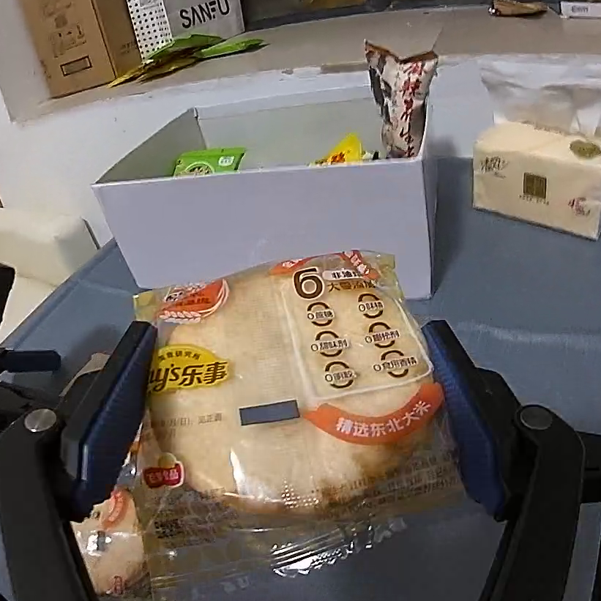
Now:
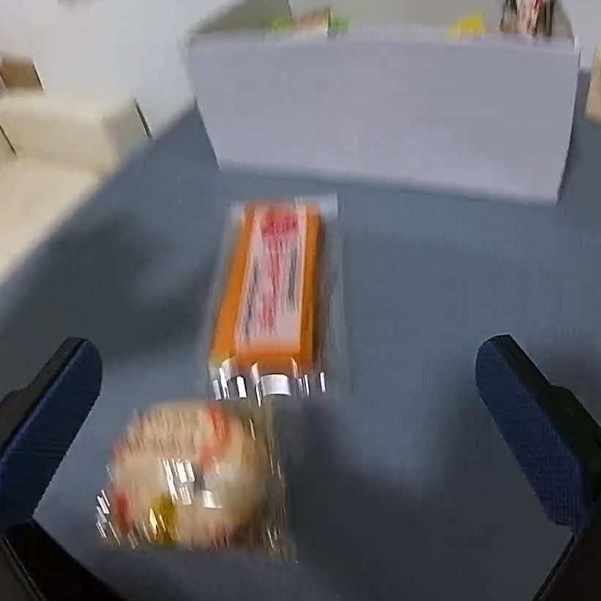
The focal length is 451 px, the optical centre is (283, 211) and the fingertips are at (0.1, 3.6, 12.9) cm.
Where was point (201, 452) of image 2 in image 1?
[104, 521]
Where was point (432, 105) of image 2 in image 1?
[301, 228]
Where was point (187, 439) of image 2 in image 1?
[93, 511]
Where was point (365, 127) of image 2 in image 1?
[253, 244]
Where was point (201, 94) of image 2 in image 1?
[115, 230]
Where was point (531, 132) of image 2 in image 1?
[391, 241]
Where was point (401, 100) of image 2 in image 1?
[274, 226]
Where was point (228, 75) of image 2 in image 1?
[134, 213]
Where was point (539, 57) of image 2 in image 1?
[393, 174]
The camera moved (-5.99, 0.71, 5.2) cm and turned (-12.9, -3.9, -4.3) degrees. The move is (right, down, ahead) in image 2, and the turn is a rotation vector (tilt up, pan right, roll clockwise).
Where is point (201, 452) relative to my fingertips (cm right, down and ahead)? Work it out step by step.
Same point in image 1: (104, 521)
Lens distortion: too large to triangulate
Depth ≈ 18.4 cm
Right of the camera ≈ -3.8 cm
Down from the camera ≈ 11.1 cm
Offset = (right, down, depth) - fingertips = (-3.8, 11.1, 18.4) - (0.1, 3.6, 12.9) = (-3.9, 7.5, 5.5) cm
Between the fingers? no
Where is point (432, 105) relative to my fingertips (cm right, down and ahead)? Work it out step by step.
Same point in image 1: (301, 228)
Lens distortion: too large to triangulate
Depth ≈ 27.2 cm
Right of the camera ≈ 9.5 cm
Down from the camera ≈ -6.8 cm
Offset = (right, down, depth) - fingertips = (9.5, -6.8, 27.2) - (0.1, 3.6, 12.9) = (9.4, -10.4, 14.3) cm
Between the fingers? no
